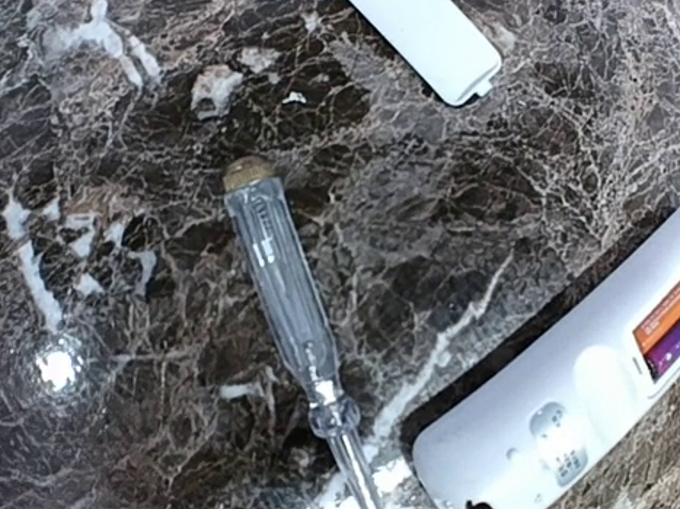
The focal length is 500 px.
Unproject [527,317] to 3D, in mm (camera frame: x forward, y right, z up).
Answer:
(145, 58, -19)

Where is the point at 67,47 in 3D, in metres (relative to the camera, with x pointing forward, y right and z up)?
(0.123, -0.079, 0.061)

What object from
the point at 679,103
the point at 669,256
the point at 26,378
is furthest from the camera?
the point at 679,103

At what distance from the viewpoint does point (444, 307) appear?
0.459 feet

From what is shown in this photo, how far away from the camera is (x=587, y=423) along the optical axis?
0.405ft

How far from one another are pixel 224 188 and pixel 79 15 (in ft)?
0.238

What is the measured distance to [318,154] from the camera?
0.443ft

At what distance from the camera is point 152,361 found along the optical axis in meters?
0.124

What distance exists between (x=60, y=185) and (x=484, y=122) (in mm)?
125

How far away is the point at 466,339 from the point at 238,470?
75 mm

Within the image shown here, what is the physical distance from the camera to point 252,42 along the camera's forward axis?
5.24 inches

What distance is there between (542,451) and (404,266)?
65 millimetres

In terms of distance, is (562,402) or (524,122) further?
(524,122)

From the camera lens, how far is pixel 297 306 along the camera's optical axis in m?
0.123

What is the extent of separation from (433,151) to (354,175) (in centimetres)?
2.5

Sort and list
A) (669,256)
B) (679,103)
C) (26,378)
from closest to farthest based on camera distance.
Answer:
(26,378) → (669,256) → (679,103)

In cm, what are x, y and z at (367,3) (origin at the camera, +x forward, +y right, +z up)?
(13.6, 0.8, 7.5)

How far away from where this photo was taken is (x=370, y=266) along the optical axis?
136 mm

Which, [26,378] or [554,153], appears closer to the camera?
[26,378]

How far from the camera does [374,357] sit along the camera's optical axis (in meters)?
0.135

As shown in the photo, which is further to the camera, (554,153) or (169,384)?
(554,153)

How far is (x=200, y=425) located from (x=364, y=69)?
0.362 feet

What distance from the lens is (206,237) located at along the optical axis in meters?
0.128
